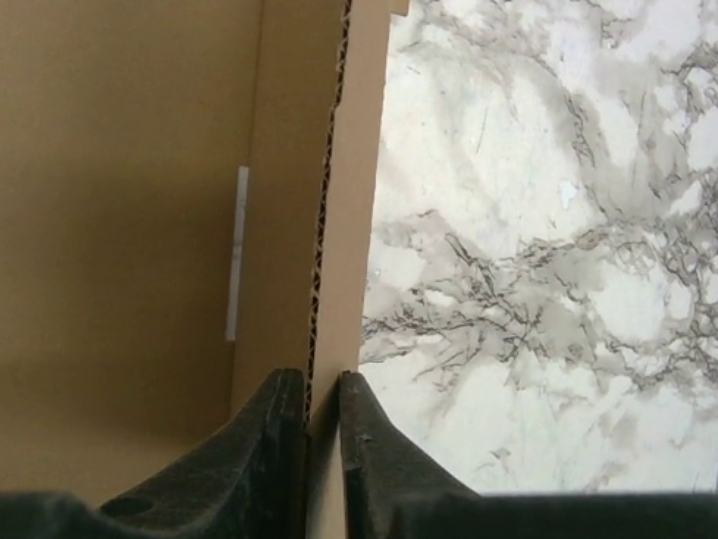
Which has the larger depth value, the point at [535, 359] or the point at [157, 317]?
the point at [535, 359]
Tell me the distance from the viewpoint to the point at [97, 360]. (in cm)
roughly 19.0cm
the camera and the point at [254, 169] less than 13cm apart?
no
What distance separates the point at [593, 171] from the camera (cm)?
roughly 34.0cm
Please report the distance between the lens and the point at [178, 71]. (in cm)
roughly 19.9cm
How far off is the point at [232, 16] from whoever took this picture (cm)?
roughly 20.9cm
